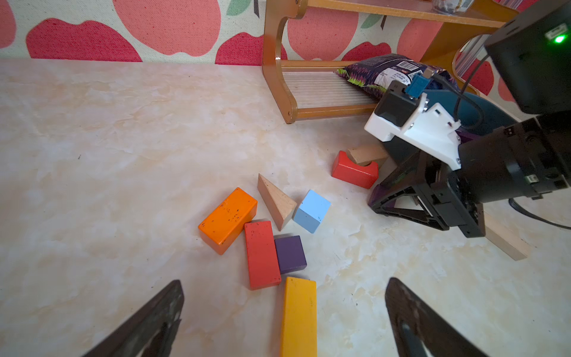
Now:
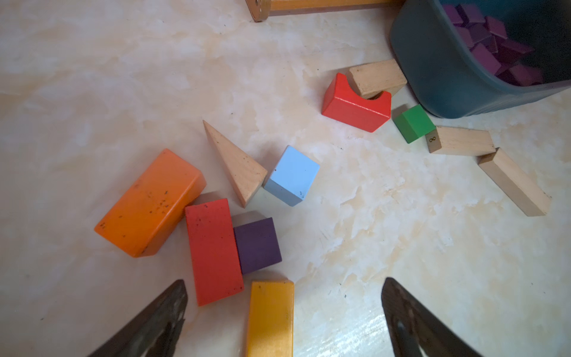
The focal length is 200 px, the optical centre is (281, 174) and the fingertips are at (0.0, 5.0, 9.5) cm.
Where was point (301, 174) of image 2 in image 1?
[319, 206]
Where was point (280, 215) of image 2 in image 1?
[304, 239]
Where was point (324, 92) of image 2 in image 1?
[332, 163]
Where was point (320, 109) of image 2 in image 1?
[330, 173]
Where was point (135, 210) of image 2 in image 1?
[220, 218]
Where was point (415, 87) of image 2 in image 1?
[397, 161]
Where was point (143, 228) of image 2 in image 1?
[224, 228]
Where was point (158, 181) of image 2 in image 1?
[234, 204]
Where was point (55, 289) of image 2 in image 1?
[161, 269]
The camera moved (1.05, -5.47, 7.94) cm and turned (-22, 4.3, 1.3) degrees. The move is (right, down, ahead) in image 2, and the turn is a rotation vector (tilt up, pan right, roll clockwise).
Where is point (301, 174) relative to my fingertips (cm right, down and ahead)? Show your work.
Same point in image 1: (319, 206)
Lens distortion: small
With the camera's turn undone = (319, 206) rotated by (22, -4.3, -1.3) degrees = (304, 127)
Parallax in y = 127 - 174 = -47 px
Pixels from centre = 127 - 174 = -47 px
Depth = (focal length * move down - pixels from centre * move ahead) / parallax = (200 * (-5.47) - (-47) * 7.94) / (-47) = (-1094 - (-373.18)) / (-47) = -720.82 / (-47) = 15.3 cm
Right of the camera = (x - centre x) * depth / focal length = (301 - 281) * 15.3 / 200 = 1.5 cm
Down from the camera = (y - centre y) * depth / focal length = (174 - 174) * 15.3 / 200 = 0.0 cm
From the fingertips = (right, down, depth) - fingertips = (1.5, 0.0, 15.3) - (0.0, 5.0, 9.5) = (1.5, -5.0, 5.8) cm
Between the fingers? no
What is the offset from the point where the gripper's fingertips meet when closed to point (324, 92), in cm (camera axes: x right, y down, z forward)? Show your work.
Same point in image 1: (332, 163)
Lens distortion: small, but non-square pixels can throw off triangulation
Estimated depth ≈ 21.3 cm
Right of the camera ≈ 4.6 cm
Down from the camera ≈ -8.2 cm
From the fingertips = (right, down, depth) - fingertips = (4.6, -8.2, 21.3) - (0.0, 5.0, 9.5) = (4.6, -13.2, 11.8) cm
Between the fingers? no
